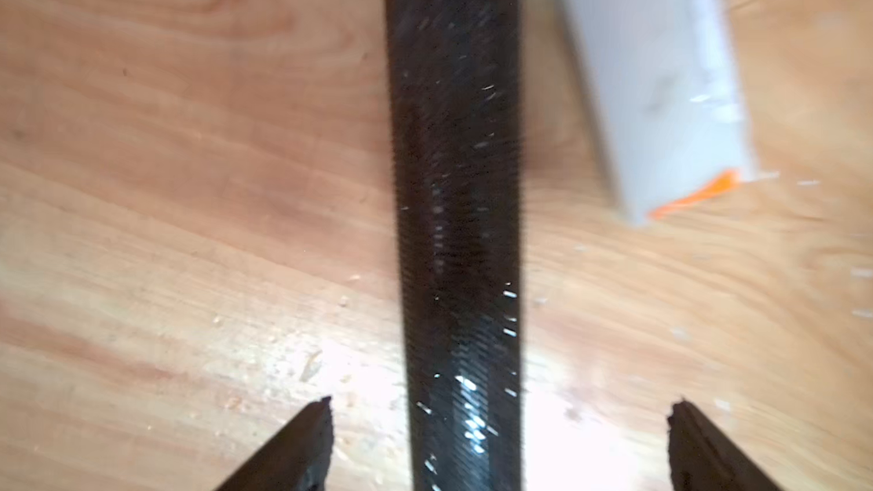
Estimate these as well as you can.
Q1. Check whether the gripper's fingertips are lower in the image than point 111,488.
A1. No.

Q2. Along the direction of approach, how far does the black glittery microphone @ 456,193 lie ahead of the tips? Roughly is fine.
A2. The black glittery microphone @ 456,193: 3 cm.

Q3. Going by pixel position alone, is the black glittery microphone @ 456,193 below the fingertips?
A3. No.

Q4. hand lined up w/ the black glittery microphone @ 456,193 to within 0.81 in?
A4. no

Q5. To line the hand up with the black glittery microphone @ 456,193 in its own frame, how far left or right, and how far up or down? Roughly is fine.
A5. Move the gripper 1 cm left and 4 cm up.

